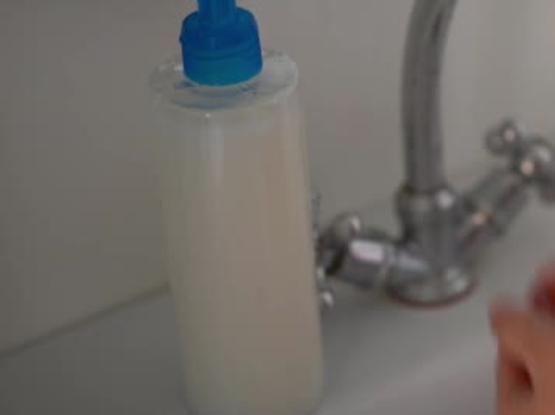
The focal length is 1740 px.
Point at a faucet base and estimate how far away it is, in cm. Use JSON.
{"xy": [437, 288], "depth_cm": 90.5}
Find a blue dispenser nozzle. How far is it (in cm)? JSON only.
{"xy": [224, 22], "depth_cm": 72.2}
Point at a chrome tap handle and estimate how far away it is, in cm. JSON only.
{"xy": [532, 160], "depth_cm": 91.2}
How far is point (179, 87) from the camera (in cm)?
74.3
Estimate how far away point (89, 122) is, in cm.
82.7
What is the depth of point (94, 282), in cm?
87.2
